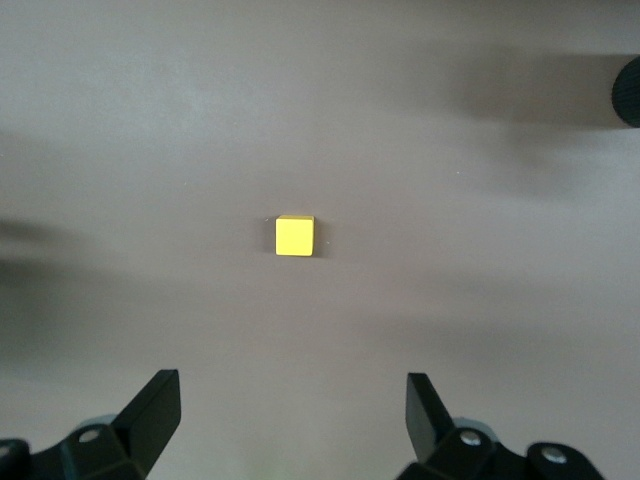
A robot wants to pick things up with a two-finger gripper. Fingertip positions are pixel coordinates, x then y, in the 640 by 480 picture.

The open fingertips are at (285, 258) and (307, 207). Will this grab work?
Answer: Yes

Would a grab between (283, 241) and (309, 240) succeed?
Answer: No

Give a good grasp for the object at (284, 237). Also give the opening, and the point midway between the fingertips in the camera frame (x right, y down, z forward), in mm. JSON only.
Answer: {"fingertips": [[272, 233], [321, 233]], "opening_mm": 70, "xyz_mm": [-37, -11, 555]}

